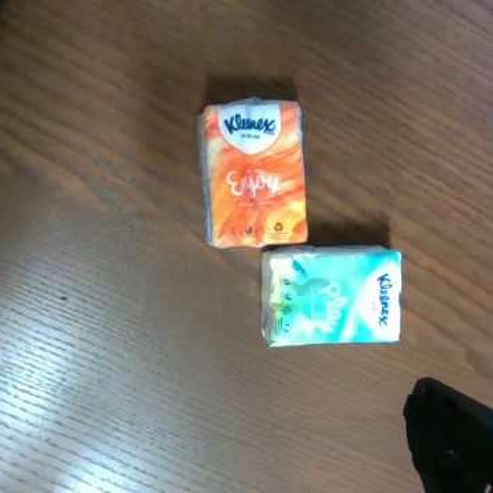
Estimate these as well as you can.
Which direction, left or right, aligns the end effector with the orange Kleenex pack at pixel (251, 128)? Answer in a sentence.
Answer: Compared with the jaws, the orange Kleenex pack at pixel (251, 128) is off to the right.
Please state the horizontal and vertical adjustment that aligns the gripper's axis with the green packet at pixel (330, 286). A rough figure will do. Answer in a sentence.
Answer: The alignment correction needed for the green packet at pixel (330, 286) in the gripper's frame is 8 centimeters to the right and 5 centimeters down.
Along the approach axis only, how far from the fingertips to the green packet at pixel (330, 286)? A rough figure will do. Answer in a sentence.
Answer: The fingertips would draw level with the green packet at pixel (330, 286) after a forward move of 13 centimeters.
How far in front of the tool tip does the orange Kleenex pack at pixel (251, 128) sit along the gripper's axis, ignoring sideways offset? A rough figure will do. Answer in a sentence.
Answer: The fingertips would draw level with the orange Kleenex pack at pixel (251, 128) after a forward move of 16 centimeters.
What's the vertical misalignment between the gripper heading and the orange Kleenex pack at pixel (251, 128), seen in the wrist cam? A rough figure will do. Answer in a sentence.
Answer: According to the wrist camera, the orange Kleenex pack at pixel (251, 128) sits relative to the claw's center line at 3 centimeters up.
